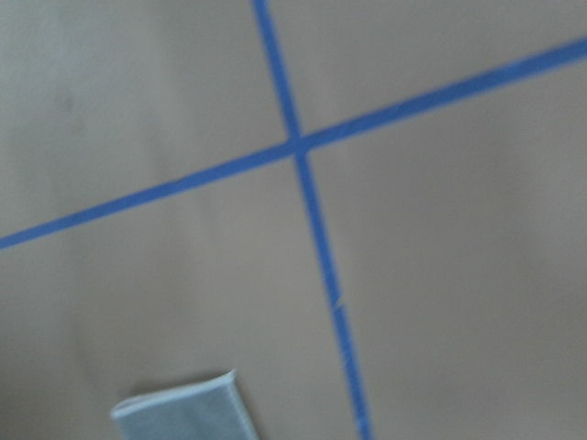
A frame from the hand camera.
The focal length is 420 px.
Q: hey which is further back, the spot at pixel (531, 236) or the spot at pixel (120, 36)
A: the spot at pixel (120, 36)
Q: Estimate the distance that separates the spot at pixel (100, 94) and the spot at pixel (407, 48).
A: 23 centimetres
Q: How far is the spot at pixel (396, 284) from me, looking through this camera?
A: 26 centimetres
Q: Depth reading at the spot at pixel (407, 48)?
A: 24 centimetres
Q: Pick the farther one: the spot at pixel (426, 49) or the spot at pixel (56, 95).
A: the spot at pixel (56, 95)
